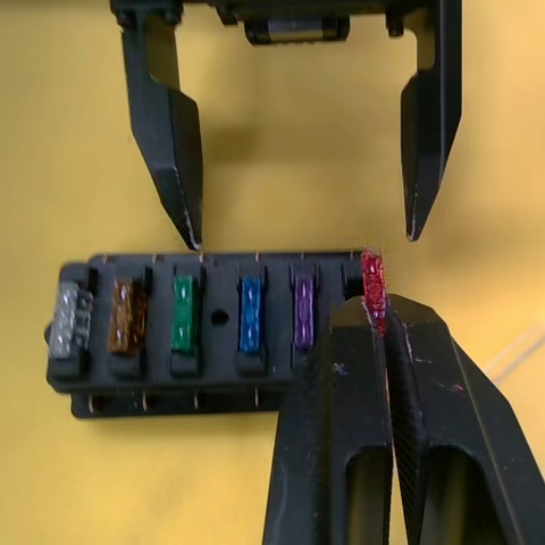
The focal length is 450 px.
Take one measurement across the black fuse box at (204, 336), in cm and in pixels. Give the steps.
Physical size ≈ 4.5 cm
Edge pixels: (202, 255), (207, 412)
Size in pixels = sqrt((207 - 202)^2 + (412 - 255)^2) = 157 px
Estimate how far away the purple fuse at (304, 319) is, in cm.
12.2
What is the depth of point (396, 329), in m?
0.078
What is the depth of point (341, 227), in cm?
15.8
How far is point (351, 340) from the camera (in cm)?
7.3
